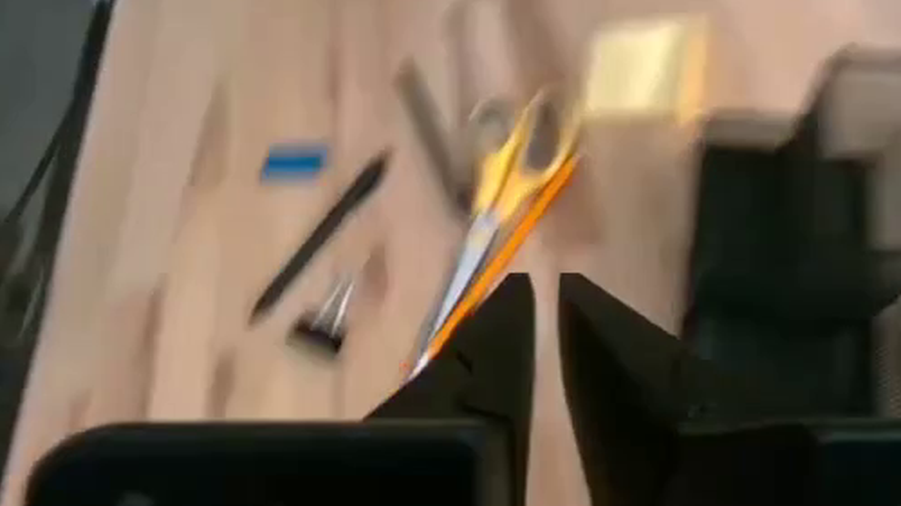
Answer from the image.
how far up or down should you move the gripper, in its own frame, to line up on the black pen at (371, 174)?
7.6cm down

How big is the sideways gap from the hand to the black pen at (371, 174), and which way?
9.9cm left

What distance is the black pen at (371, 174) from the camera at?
41.1cm

